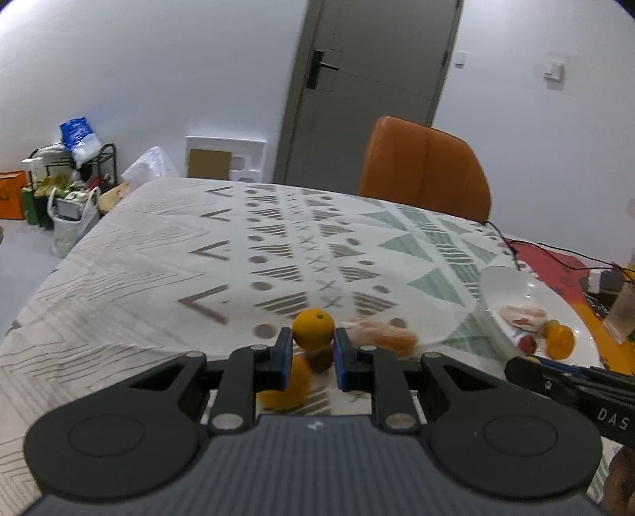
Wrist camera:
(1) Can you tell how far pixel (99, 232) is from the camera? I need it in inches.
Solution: Its depth is about 11.2 inches.
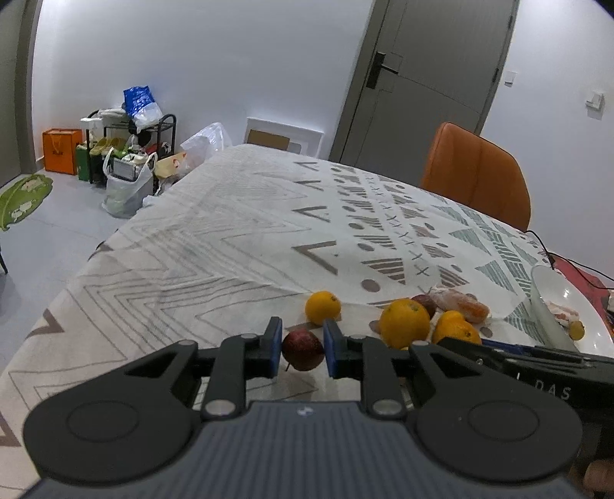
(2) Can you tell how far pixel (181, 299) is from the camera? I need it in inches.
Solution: Its depth is about 7.3 inches.
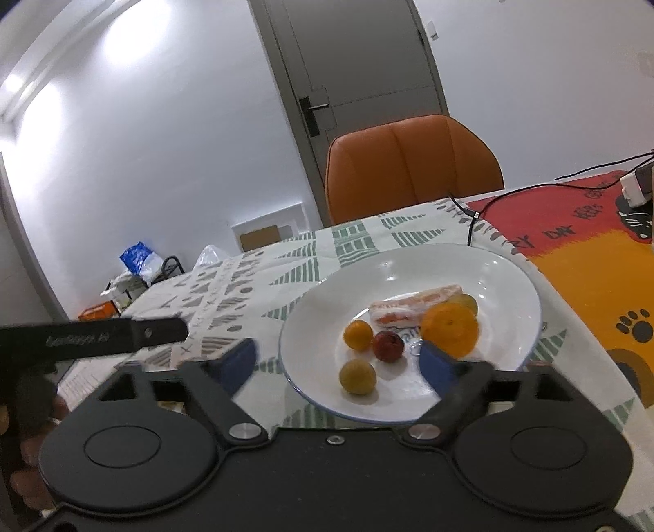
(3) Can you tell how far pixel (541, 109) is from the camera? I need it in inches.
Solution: Its depth is about 28.8 inches.
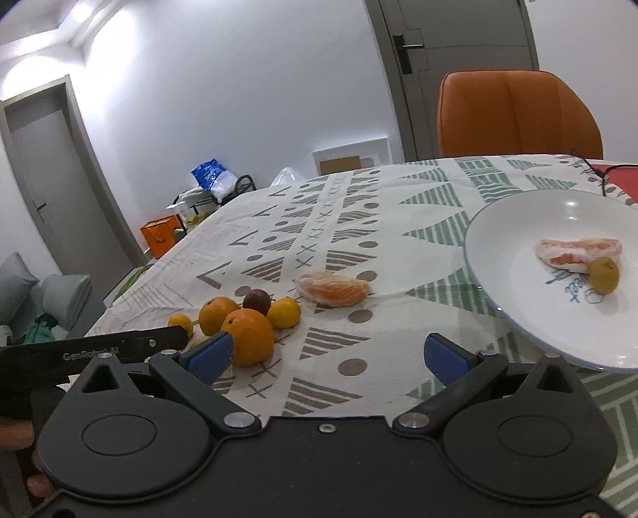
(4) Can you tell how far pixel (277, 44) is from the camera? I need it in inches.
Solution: Its depth is about 53.5 inches.
